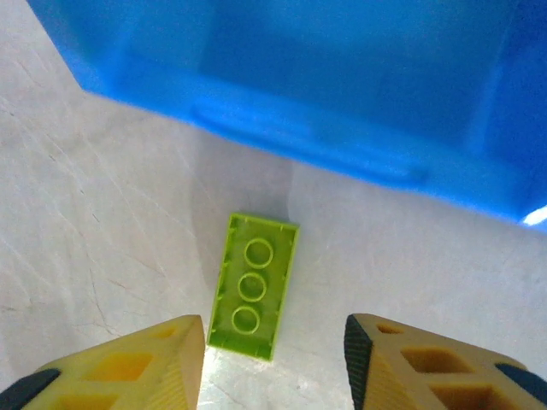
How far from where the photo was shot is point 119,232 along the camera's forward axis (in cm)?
17.2

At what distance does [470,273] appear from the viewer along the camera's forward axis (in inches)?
5.89

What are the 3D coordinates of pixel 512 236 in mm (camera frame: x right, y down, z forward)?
(107, 13, 146)

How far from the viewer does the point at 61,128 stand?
0.566 ft

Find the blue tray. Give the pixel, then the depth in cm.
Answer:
(341,128), 9.9 cm

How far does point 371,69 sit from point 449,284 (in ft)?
0.337

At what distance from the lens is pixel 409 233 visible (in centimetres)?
15.2

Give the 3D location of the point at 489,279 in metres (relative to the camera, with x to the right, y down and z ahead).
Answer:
(0.098, 0.033, 0.149)

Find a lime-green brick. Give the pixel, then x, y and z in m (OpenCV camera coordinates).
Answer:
(253,284), at (-0.007, 0.035, 0.153)

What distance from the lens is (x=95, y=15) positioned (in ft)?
0.299

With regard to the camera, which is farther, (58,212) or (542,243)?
(58,212)

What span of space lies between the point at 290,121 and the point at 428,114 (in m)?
0.077

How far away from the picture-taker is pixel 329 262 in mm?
158

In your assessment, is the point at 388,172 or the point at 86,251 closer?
the point at 388,172

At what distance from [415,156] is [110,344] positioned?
0.303ft

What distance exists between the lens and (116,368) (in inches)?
2.81

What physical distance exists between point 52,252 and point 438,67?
0.210 meters

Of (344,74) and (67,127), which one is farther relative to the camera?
(67,127)

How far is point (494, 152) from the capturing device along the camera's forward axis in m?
0.124
